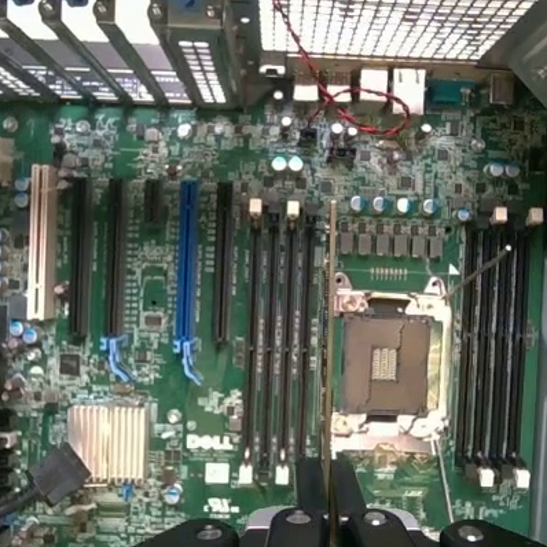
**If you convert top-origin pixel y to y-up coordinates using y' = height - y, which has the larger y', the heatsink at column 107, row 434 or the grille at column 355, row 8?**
the grille

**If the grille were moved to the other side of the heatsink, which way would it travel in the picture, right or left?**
left

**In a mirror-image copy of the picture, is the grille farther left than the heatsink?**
yes

